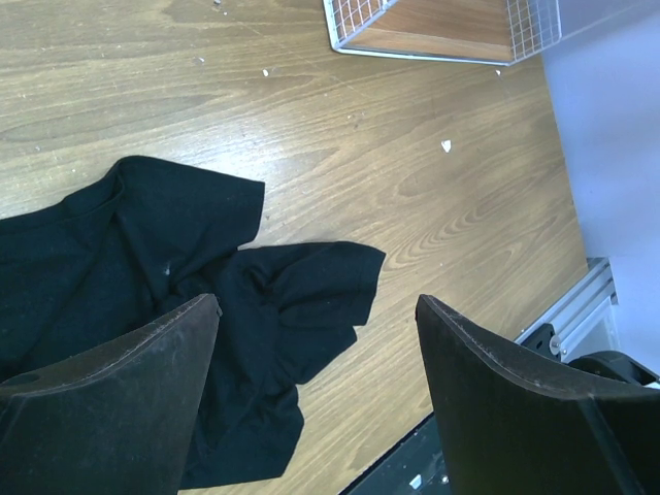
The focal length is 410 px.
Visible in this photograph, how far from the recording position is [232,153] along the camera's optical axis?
1.147 feet

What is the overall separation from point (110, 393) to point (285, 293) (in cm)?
28.8

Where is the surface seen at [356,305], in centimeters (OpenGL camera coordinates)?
(2.2, -5.1, -38.5)

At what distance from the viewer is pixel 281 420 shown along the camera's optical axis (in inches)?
13.66

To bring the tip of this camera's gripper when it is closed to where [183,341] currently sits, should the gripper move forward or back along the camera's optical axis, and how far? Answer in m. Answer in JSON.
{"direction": "back", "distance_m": 0.035}

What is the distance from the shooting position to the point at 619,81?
1.933 feet

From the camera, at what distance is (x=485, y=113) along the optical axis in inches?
21.34

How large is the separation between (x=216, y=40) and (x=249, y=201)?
0.141 metres

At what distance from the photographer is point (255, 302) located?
0.332 m

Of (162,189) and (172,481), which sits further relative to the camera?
(162,189)

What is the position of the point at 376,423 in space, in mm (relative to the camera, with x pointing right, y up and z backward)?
(47, -183, -432)

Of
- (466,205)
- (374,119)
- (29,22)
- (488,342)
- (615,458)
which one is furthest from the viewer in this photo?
(466,205)

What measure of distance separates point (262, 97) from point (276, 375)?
24.8 cm

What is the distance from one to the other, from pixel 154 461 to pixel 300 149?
1.072ft

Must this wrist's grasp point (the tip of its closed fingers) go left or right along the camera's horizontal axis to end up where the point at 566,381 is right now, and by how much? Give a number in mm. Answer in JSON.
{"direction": "right", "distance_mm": 47}

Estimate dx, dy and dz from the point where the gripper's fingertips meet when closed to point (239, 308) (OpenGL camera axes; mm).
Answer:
(-66, -25, -164)

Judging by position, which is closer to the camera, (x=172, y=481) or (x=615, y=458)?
(x=615, y=458)

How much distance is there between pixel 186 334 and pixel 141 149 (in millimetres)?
243

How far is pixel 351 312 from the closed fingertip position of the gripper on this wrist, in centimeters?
23.2

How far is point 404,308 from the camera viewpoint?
1.495 ft

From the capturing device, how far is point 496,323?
1.795ft

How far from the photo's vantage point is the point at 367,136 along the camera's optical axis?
0.431 m

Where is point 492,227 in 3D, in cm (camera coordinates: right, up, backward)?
(21.7, 3.4, -54.6)

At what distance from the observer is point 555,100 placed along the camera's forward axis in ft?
2.152

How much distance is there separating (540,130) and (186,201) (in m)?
0.548

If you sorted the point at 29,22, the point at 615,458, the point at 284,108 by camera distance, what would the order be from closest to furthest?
the point at 615,458, the point at 29,22, the point at 284,108

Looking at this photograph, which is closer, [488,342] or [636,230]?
[488,342]
